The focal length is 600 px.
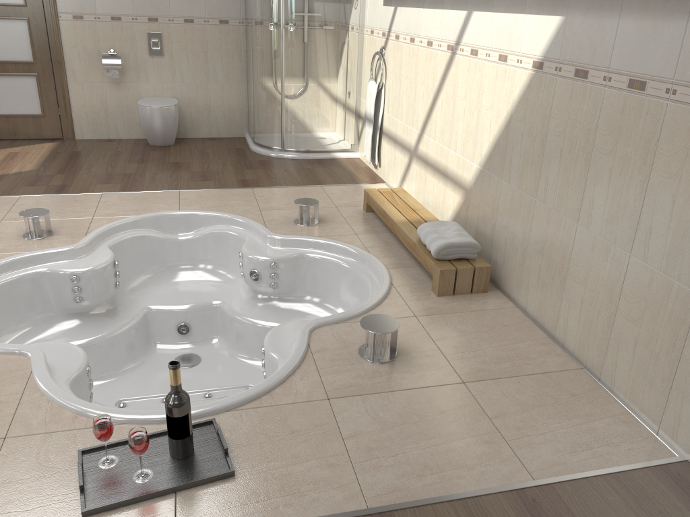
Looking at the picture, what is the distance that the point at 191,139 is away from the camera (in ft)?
18.5

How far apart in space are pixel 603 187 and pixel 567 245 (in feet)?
1.01

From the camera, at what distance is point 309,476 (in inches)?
67.0

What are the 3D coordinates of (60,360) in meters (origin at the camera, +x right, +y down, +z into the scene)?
(-1.08, 0.39, 2.27)

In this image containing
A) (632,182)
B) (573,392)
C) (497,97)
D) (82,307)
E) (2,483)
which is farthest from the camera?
(82,307)

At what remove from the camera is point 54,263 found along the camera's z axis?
3.07 m

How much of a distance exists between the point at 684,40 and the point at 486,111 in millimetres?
1222

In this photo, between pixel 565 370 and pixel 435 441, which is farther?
pixel 565 370

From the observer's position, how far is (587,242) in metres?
2.23

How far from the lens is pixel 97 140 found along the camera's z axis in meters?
5.43

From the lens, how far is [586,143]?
220cm

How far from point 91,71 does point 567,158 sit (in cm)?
443

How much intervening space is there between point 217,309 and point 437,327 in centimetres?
150

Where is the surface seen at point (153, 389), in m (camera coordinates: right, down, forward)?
(-0.99, 0.68, 3.10)

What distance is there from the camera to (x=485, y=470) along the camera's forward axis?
5.75ft

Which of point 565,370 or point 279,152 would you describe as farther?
point 279,152

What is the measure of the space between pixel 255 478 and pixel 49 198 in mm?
2933

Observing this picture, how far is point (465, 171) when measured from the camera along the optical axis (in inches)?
126

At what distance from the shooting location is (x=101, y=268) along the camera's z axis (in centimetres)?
308

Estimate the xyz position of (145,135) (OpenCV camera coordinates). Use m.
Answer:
(-1.86, -1.14, 5.56)

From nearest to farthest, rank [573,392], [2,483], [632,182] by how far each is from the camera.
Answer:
[2,483], [632,182], [573,392]

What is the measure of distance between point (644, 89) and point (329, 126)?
339 centimetres
